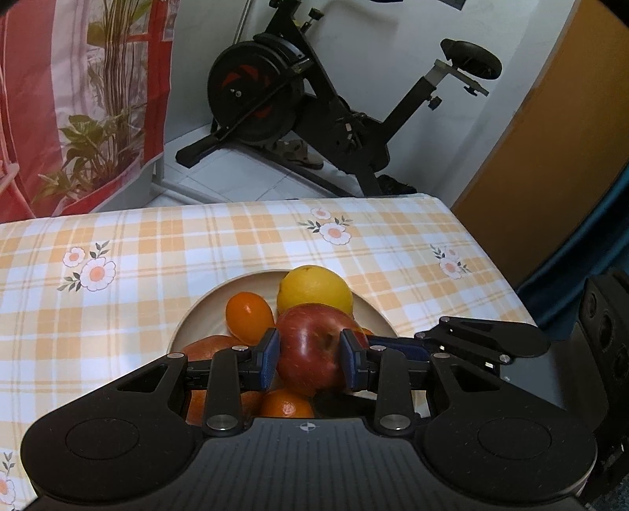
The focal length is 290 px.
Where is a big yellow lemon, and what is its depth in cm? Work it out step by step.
Location: (306, 284)
Opposite edges: (279, 289), (350, 291)
Size in the image = sqrt((350 - 279)^2 + (291 - 289)^2) = 71 px
True size: about 5.7 cm
Distance from the camera = focal length * true size / size in the image = 290 * 5.7 / 71 = 23.3 cm
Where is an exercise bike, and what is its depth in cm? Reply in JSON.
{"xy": [258, 100], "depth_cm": 102.7}
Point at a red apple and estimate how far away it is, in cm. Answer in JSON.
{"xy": [309, 364], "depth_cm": 14.5}
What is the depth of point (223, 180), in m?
1.130
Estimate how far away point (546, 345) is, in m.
0.141
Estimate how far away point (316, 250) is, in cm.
32.7
